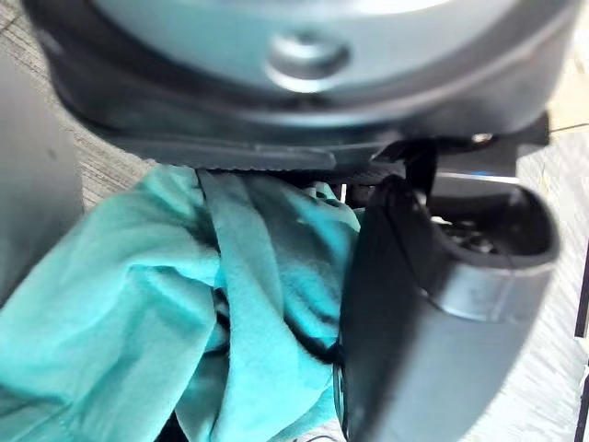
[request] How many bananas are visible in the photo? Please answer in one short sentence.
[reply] There are zero bananas visible.
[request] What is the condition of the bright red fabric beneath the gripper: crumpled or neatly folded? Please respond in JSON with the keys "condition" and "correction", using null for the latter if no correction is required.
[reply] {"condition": "crumpled", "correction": "The fabric is teal, not bright red."}
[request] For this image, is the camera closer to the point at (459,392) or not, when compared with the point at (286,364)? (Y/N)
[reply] Y
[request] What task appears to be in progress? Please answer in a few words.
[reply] Handling or grasping a piece of fabric.
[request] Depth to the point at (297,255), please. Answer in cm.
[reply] 7.8 centimeters
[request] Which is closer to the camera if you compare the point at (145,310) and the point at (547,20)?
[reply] The point at (547,20)
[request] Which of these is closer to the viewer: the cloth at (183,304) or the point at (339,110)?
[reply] The point at (339,110)
